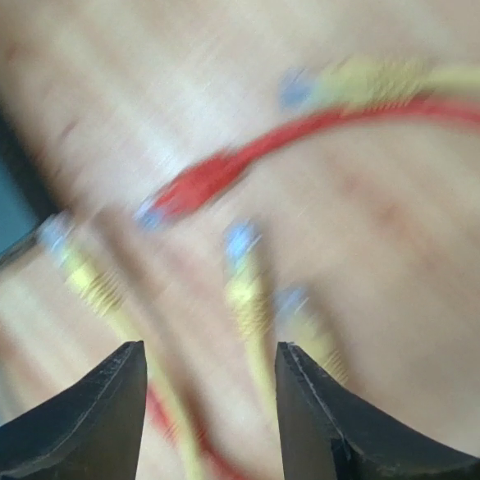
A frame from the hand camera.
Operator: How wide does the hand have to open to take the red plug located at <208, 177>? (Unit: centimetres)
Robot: Approximately 1.6 cm.
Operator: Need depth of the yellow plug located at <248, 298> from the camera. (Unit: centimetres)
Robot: Depth: 21.6 cm.
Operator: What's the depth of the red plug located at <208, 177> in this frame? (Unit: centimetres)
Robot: About 20.5 cm.
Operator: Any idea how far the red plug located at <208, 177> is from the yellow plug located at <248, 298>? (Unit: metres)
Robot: Approximately 0.051 m.
